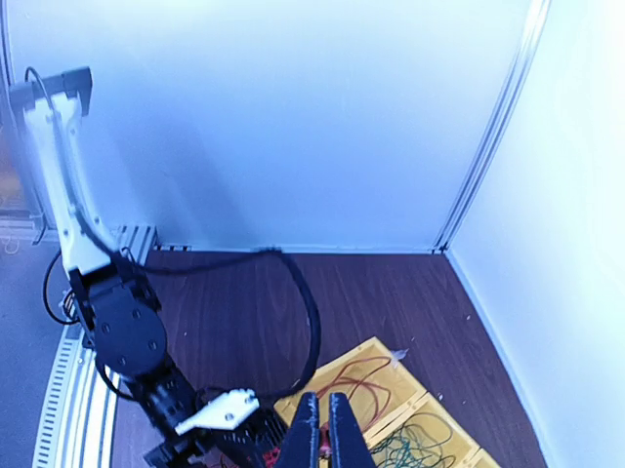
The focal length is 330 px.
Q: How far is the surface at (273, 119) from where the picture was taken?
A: 57.7 centimetres.
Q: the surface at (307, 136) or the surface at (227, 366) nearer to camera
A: The surface at (227, 366).
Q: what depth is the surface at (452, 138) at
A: 66.2 centimetres.
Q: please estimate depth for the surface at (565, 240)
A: 47.8 centimetres.
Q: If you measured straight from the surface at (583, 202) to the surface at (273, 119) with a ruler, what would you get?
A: 57.3 centimetres.
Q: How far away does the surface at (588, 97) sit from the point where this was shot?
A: 40.6 centimetres.
